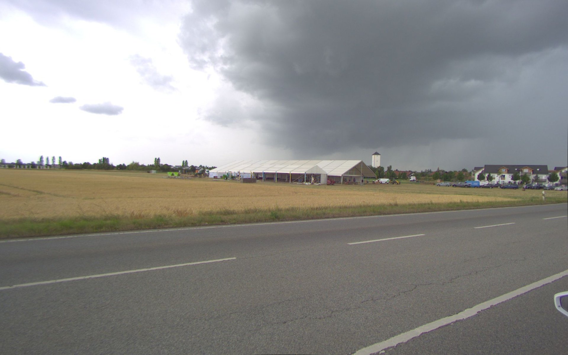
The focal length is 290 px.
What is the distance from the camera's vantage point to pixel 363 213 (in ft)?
43.1

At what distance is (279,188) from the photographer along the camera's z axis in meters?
39.1

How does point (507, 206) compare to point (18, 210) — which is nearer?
point (18, 210)

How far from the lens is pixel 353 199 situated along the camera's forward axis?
1944 cm

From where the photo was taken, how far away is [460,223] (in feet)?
34.7

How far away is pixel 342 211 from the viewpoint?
42.4 feet

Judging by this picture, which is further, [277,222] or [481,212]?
[481,212]

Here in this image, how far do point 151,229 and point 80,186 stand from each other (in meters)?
27.5

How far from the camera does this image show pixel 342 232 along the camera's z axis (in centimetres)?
844

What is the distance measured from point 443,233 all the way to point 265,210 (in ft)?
22.9

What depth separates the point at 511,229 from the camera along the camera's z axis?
9.47 m

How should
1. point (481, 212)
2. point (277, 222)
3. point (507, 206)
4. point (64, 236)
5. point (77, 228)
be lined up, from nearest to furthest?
point (64, 236) < point (77, 228) < point (277, 222) < point (481, 212) < point (507, 206)

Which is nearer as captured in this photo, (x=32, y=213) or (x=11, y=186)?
(x=32, y=213)

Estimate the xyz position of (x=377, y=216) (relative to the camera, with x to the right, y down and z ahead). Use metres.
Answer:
(3.87, 1.48, 12.36)

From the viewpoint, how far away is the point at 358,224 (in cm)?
1000

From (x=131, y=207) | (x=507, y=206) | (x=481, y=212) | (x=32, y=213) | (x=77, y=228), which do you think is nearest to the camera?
(x=77, y=228)

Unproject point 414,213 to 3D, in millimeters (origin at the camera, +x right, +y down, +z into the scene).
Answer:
(5968, 1509, 13572)

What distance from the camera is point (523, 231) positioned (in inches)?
357

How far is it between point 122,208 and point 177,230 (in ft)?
20.5

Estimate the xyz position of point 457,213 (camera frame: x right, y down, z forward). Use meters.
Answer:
(8.03, 1.54, 13.66)

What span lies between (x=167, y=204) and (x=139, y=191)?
1403 cm

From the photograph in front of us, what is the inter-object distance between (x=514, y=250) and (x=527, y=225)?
16.7 ft

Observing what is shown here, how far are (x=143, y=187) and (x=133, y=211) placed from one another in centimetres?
2077
